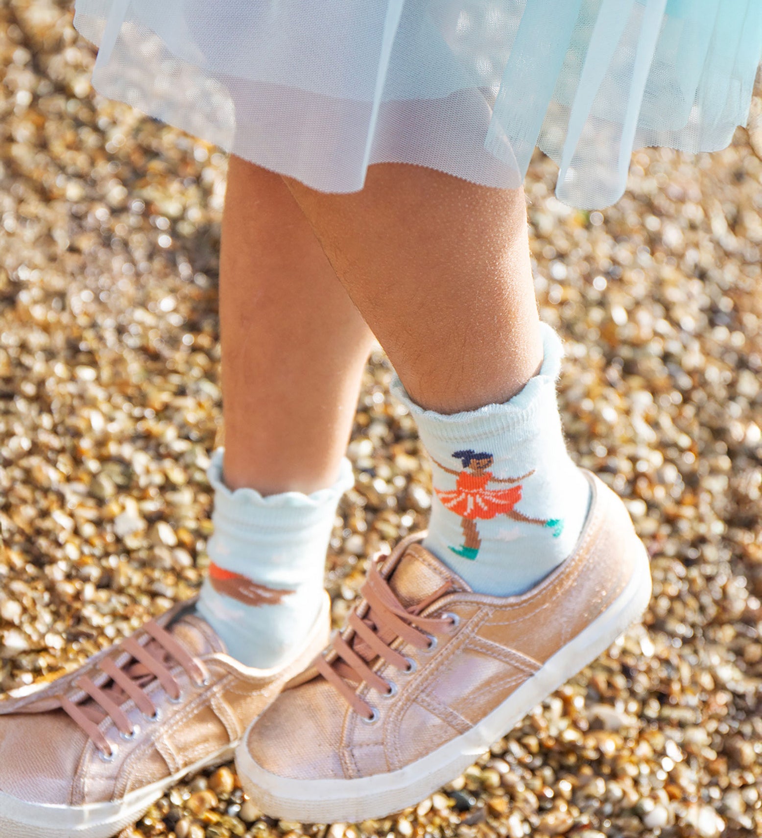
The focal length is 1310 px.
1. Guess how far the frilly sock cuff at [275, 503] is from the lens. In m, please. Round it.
0.55 metres
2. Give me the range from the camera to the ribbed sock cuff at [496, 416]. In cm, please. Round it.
48 centimetres
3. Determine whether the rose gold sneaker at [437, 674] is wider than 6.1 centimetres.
yep
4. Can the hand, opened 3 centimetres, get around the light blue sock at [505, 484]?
nope
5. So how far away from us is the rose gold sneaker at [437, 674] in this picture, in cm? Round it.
53 centimetres
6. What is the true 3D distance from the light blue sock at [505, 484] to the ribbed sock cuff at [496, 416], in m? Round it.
0.03 metres
